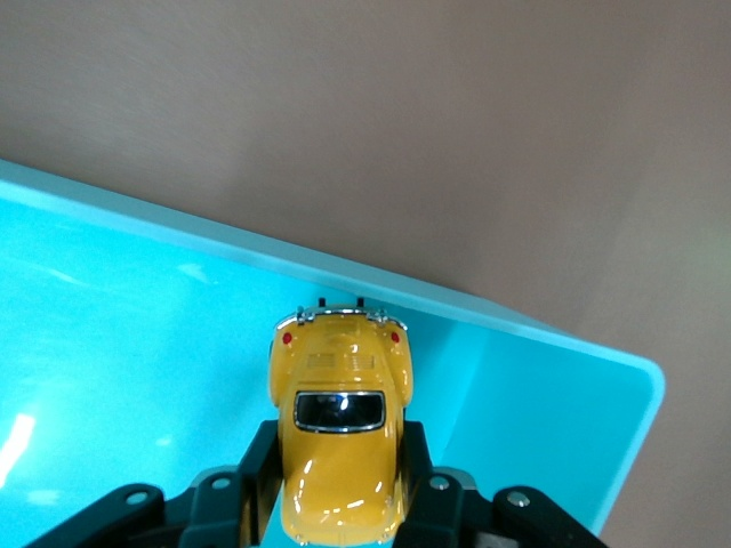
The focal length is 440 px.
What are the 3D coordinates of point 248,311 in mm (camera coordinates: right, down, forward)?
(-59, 16, 216)

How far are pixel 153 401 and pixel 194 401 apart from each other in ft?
0.062

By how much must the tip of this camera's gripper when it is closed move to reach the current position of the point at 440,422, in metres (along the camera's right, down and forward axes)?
(0.051, 0.021, 0.091)

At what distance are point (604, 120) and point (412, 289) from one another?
0.171 m

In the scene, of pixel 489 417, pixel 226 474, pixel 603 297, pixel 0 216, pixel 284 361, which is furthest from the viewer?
pixel 603 297

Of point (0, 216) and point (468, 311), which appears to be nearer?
point (468, 311)

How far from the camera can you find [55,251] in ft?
0.623

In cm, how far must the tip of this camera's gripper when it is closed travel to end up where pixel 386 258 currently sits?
9.9

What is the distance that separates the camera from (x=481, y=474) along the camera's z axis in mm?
229

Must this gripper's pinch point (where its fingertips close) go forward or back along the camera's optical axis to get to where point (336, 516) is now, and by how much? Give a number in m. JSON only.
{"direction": "back", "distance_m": 0.035}

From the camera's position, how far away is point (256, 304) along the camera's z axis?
216 millimetres

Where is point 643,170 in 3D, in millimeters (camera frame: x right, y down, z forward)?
(159, -63, 255)

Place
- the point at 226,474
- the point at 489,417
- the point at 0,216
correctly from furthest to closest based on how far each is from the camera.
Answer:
the point at 489,417 → the point at 0,216 → the point at 226,474

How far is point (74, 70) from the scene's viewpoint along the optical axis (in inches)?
7.00

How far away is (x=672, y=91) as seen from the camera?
0.248m

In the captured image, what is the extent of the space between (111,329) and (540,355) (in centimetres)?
20.2

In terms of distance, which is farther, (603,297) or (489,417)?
(603,297)

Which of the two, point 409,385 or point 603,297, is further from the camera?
point 603,297

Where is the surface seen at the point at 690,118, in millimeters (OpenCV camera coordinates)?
(187, -93, 255)

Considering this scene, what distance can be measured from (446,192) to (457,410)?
0.125 meters

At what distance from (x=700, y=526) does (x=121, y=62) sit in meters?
0.485

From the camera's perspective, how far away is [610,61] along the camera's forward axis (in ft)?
0.769

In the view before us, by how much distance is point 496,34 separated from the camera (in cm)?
21.6

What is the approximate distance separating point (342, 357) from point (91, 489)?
170mm

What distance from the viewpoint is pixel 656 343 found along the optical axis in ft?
0.943

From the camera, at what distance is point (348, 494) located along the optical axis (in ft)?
0.426

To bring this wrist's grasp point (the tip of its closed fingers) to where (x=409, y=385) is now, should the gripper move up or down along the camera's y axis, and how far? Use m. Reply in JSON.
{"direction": "up", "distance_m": 0.026}
